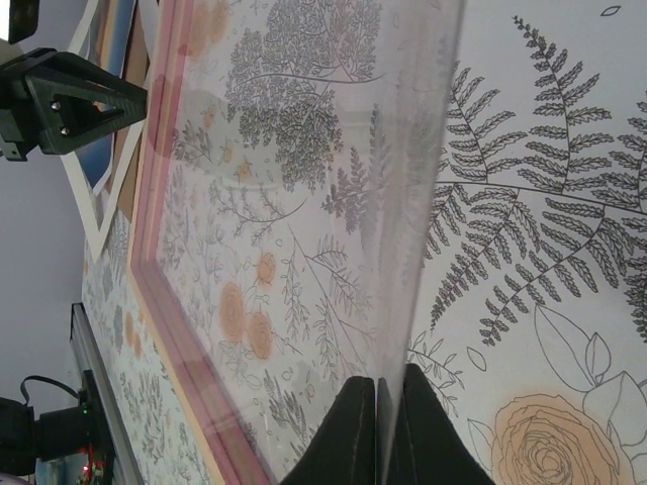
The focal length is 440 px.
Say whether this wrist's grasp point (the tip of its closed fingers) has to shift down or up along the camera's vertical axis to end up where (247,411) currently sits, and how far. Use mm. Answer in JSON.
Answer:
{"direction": "down", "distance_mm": 69}

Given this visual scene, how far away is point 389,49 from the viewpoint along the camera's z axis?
0.557 feet

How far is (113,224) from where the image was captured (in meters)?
0.601

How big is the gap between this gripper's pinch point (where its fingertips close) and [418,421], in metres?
0.029

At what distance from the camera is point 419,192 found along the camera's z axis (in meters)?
0.156

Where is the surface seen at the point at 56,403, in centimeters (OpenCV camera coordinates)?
(-41.4, 25.1, 71.3)

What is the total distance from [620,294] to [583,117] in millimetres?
47

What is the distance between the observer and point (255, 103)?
26.5 cm

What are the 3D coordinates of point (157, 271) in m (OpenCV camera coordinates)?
(-0.156, 0.027, 0.427)

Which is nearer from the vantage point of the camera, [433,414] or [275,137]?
[433,414]

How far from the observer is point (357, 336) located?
0.185 meters

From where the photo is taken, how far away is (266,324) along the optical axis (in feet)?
0.821

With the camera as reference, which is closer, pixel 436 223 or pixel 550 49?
pixel 550 49

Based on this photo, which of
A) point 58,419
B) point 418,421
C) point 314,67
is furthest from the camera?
point 58,419

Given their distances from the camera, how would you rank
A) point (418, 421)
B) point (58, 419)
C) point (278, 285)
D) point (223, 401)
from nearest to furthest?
point (418, 421) → point (278, 285) → point (223, 401) → point (58, 419)

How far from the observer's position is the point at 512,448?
124 millimetres

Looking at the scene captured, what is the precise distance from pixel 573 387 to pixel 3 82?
424mm

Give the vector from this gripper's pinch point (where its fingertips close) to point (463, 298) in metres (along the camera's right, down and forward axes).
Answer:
(0.035, -0.016, 0.045)

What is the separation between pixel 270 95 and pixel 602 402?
216mm

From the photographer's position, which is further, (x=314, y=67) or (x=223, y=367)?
(x=223, y=367)

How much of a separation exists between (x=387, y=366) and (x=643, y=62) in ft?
0.422

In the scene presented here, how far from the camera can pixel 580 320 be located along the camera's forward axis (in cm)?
10.8

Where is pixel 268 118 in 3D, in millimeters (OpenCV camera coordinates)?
(-30, -70, 251)

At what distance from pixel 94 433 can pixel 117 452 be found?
88 millimetres

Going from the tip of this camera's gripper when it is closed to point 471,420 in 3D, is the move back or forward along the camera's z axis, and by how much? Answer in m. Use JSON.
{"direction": "forward", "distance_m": 0.042}

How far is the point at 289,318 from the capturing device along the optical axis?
230 mm
